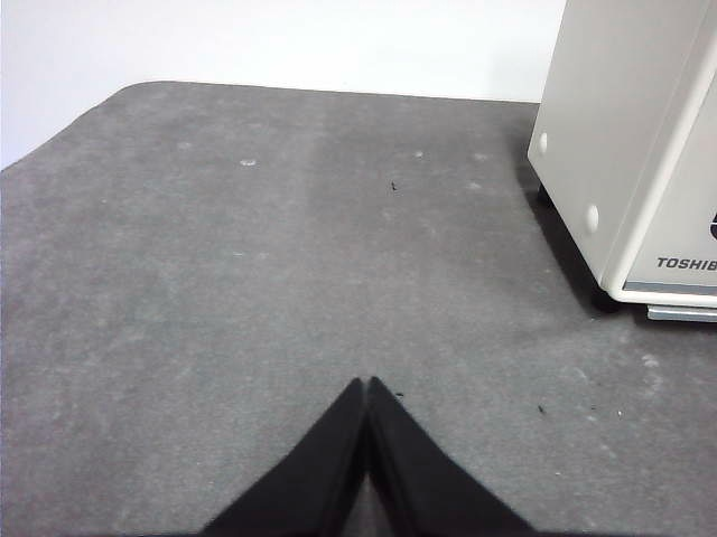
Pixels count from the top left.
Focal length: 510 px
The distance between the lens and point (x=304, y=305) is 32.6 cm.
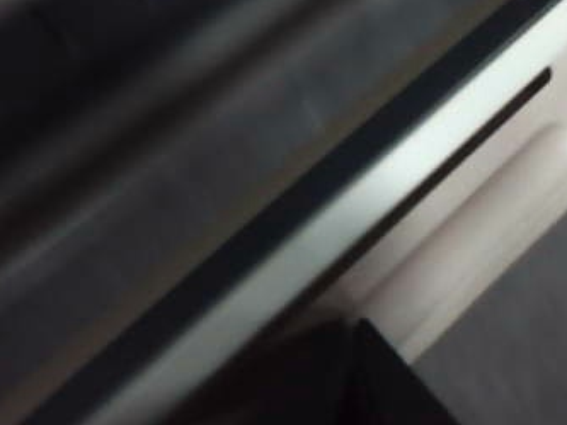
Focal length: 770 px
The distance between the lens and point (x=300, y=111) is 30.4 cm.
